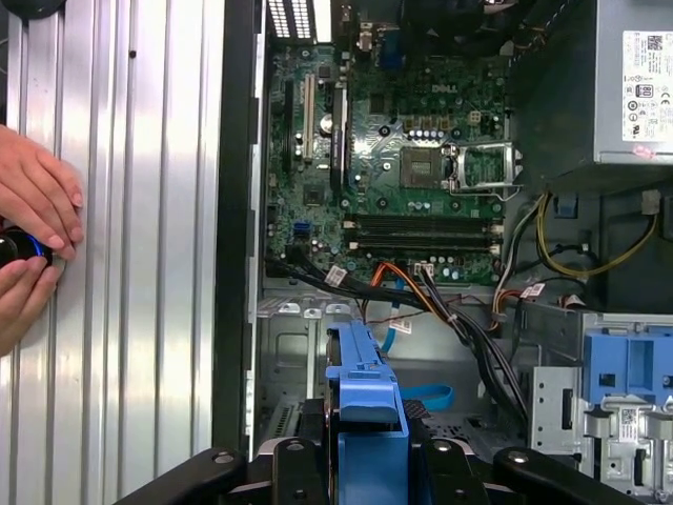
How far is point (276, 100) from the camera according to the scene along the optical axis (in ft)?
1.421

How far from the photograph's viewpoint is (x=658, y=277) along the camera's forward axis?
0.354 metres

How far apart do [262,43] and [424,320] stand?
0.309 metres

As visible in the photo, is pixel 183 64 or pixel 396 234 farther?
pixel 183 64

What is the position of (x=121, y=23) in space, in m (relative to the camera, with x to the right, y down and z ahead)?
(-0.237, -0.261, 0.457)

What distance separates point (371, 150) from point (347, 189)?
4.8 centimetres

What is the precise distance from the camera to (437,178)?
16.99 inches

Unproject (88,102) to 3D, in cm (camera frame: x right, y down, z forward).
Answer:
(-27.2, -17.3, 45.6)

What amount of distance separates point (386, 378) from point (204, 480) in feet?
0.221

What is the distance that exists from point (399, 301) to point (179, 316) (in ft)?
0.789

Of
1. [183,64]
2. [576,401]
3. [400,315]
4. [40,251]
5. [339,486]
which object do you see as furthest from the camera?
[183,64]

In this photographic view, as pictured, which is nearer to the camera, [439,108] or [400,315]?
[400,315]

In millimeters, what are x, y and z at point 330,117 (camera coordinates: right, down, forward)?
(-4, -145, 428)

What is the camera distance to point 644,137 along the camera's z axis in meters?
0.289

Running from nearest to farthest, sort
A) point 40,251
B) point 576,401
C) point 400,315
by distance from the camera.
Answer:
point 576,401 < point 400,315 < point 40,251

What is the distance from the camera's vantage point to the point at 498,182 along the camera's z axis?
41.5cm

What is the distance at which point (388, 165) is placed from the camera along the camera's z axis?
1.421 ft

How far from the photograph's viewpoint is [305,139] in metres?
0.425

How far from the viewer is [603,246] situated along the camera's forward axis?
43.4 centimetres

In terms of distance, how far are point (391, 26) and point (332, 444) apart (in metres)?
0.385

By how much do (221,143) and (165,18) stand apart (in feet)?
0.933

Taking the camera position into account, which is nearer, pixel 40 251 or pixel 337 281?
pixel 337 281

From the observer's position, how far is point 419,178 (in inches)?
17.00
